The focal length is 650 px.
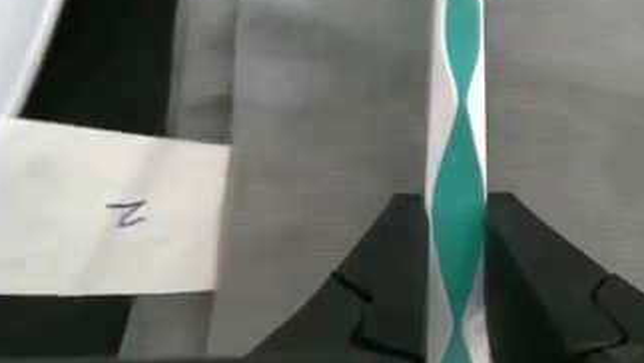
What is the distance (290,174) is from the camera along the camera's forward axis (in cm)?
11.7

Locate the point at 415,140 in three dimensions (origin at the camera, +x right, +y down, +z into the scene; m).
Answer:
(0.017, -0.007, 0.115)

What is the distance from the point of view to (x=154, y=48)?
125mm

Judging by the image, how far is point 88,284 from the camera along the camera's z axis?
0.11 m

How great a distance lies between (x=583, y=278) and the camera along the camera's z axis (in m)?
0.07

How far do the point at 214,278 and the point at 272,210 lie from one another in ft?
0.05

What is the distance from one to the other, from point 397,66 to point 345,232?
0.03m

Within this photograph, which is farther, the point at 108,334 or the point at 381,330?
the point at 108,334

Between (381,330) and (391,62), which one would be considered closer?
(381,330)

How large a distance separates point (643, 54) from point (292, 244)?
0.237 feet

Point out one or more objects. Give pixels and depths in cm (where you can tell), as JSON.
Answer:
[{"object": "teal-and-white utensil handle", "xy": [457, 62], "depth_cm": 10.5}, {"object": "paper tag", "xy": [96, 236]}]

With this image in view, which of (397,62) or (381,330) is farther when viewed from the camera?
(397,62)

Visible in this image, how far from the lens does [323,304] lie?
7.1 cm

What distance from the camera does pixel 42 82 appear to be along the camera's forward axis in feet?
0.42

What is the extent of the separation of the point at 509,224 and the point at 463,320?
0.057 feet

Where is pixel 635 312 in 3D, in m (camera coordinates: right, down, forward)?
(0.032, 0.013, 0.064)

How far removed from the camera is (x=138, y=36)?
0.12 m

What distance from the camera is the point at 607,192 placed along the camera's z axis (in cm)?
11.4
